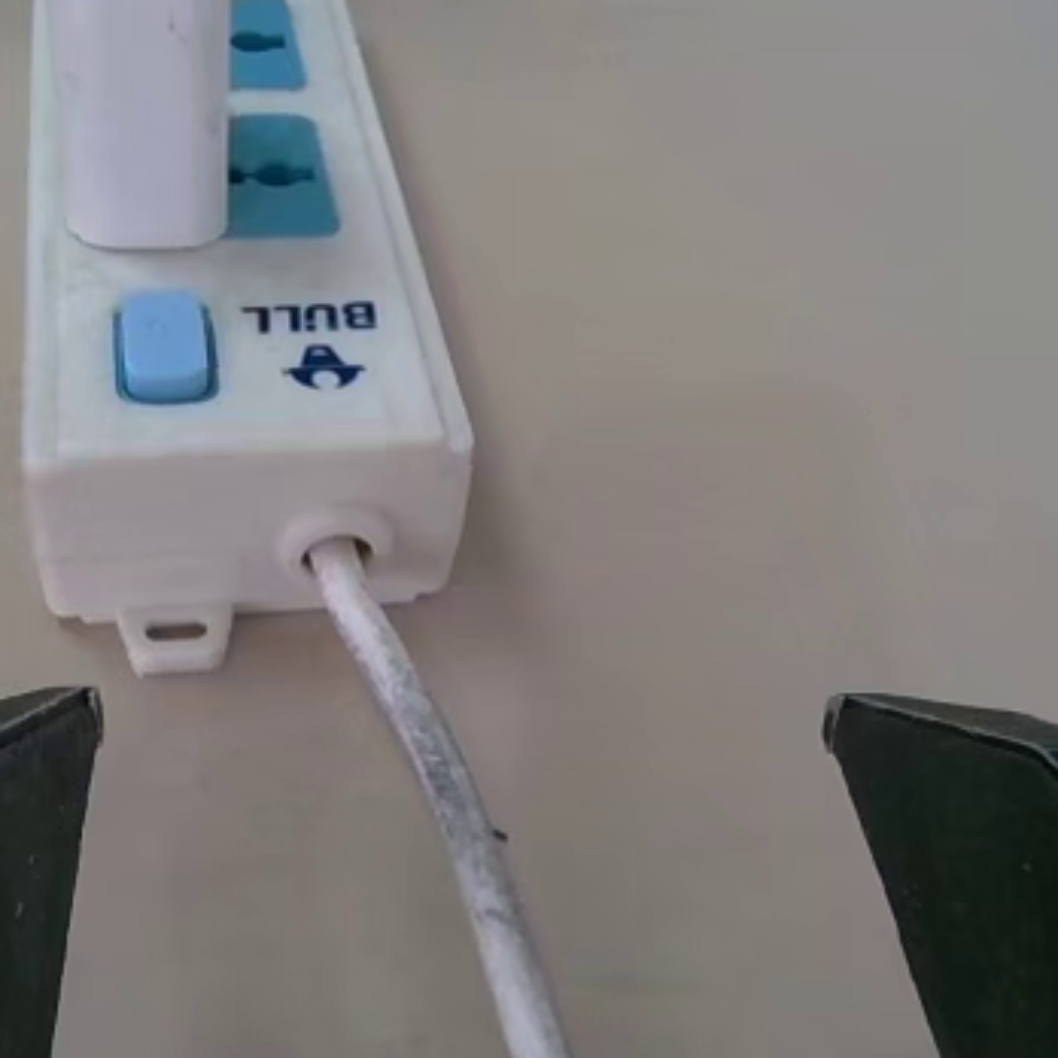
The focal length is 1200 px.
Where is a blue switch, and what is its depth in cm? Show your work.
Pixel: (165, 351)
Edges: (117, 346), (214, 346)
Apparent span = 214 − 117 = 97 px
Actual span ≈ 1.3 cm
Depth = focal length × actual span ÷ apparent span = 1200 × 1.3 ÷ 97 = 16.1 cm
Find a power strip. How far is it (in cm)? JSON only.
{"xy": [241, 399], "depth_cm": 15.7}
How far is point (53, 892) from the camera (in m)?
0.09
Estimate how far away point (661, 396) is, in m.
0.22
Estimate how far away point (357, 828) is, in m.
0.16
